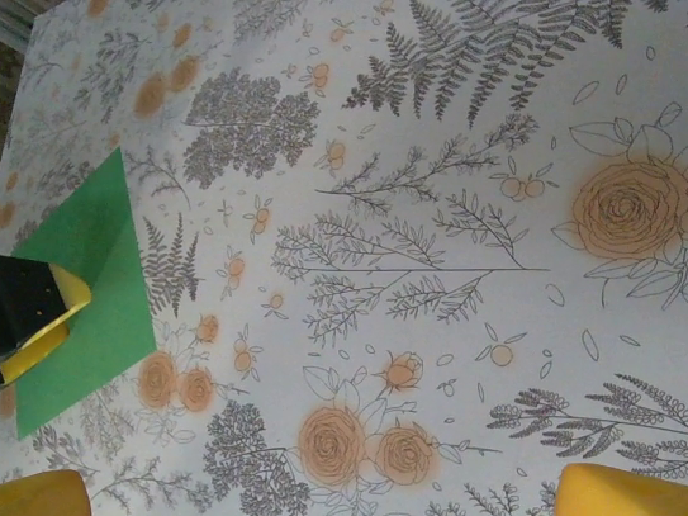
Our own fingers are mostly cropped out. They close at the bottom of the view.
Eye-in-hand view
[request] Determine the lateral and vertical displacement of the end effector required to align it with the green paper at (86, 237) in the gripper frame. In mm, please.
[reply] 199 left, 58 down
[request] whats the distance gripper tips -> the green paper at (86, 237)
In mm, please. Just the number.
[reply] 403
